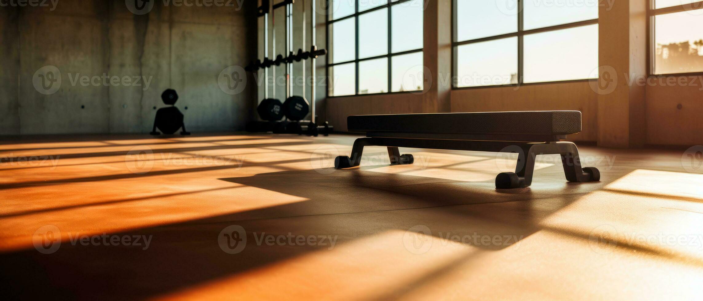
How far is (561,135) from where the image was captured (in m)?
2.50

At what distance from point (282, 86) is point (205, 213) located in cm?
1010

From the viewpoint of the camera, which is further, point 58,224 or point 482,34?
point 482,34

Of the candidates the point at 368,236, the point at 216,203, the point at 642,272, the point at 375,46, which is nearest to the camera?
the point at 642,272

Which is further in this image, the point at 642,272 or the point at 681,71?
the point at 681,71

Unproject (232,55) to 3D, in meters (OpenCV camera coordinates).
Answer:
(-2.75, -2.20, 12.04)

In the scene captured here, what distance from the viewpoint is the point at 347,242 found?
1.38 m

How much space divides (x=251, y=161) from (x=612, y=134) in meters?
3.91

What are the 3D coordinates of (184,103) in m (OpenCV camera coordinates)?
(-3.67, -1.05, 11.47)

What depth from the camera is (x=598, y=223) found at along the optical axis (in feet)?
5.31

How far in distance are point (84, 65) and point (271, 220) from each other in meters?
10.2

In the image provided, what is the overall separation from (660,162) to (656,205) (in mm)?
2174

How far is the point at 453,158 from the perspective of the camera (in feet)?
14.1

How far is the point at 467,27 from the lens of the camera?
25.8ft

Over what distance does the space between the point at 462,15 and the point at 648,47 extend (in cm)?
293

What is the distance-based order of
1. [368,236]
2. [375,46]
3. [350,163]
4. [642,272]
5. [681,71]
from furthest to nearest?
[375,46], [681,71], [350,163], [368,236], [642,272]

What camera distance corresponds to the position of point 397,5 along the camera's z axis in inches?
361

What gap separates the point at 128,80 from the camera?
35.5ft

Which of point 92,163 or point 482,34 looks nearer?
point 92,163

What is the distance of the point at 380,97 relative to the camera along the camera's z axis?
9570 millimetres

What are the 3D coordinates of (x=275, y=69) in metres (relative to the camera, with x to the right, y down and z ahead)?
(-1.67, -1.78, 11.43)

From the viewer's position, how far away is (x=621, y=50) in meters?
5.45

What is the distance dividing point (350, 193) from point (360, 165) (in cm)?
135
